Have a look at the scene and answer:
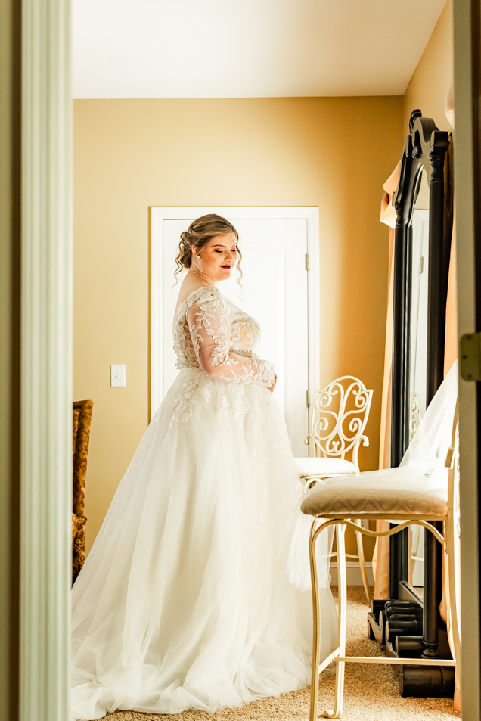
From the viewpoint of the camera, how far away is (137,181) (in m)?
3.49

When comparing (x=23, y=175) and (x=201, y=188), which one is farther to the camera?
(x=201, y=188)

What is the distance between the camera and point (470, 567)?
0.93 meters

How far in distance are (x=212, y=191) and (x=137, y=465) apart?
1910 mm

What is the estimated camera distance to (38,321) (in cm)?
91

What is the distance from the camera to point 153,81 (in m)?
3.30

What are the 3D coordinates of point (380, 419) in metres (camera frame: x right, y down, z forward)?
(0.84, 0.35, 3.40)

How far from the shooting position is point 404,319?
8.12 ft

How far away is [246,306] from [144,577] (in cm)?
189

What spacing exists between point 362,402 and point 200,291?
1.53 m

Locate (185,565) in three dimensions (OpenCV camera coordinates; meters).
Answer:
(-0.19, 0.72, 1.99)

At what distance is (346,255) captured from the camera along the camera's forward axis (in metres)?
3.46

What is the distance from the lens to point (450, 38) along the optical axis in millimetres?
2537

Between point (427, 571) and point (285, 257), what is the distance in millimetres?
2092

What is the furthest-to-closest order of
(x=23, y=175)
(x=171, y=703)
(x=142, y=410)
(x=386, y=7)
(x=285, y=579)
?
(x=142, y=410) > (x=386, y=7) > (x=285, y=579) > (x=171, y=703) > (x=23, y=175)

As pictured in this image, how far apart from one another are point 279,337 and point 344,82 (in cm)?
154

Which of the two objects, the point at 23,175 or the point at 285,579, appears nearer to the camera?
the point at 23,175

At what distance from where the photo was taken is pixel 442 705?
182 centimetres

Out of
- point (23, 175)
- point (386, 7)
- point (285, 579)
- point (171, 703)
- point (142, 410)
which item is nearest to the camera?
point (23, 175)

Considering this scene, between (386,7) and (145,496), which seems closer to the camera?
(145,496)

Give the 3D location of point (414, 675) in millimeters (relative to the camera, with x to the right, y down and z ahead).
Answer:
(576, 1047, 1877)

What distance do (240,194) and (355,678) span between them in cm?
262

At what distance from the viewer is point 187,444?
82.8 inches
